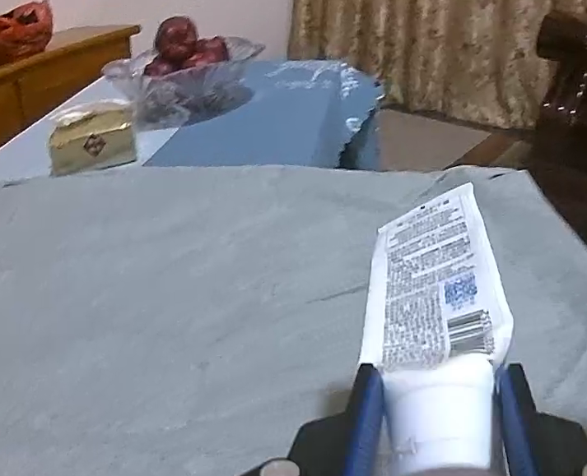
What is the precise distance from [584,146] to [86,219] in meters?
1.144

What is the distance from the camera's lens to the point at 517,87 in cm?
195.7

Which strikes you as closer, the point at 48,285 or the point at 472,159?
the point at 48,285

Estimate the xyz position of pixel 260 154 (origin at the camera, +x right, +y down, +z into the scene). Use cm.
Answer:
(-4.3, -10.2, 62.4)

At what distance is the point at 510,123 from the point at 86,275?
2.046 m

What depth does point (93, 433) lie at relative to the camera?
0.279 metres

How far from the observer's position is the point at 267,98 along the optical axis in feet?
2.709

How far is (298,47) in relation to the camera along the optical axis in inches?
100.76

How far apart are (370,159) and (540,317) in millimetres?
862

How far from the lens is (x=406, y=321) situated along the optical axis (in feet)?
0.470

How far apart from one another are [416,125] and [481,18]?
21.81 inches

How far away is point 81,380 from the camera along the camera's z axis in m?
0.318

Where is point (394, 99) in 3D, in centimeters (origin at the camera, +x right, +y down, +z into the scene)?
(46.2, -66.9, 233.5)

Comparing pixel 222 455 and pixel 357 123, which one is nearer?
pixel 222 455

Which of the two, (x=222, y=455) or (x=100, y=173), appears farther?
(x=100, y=173)

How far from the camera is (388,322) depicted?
0.486 feet

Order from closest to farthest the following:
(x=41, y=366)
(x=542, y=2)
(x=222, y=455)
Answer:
(x=222, y=455)
(x=41, y=366)
(x=542, y=2)

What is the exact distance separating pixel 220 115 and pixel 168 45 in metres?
0.142

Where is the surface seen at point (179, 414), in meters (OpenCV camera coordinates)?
(-0.074, 0.103, 0.289)

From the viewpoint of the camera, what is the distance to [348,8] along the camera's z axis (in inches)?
90.01

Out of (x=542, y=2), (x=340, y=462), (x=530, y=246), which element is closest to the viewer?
(x=340, y=462)

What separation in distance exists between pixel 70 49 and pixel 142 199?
1004 mm

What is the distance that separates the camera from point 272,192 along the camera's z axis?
513 mm
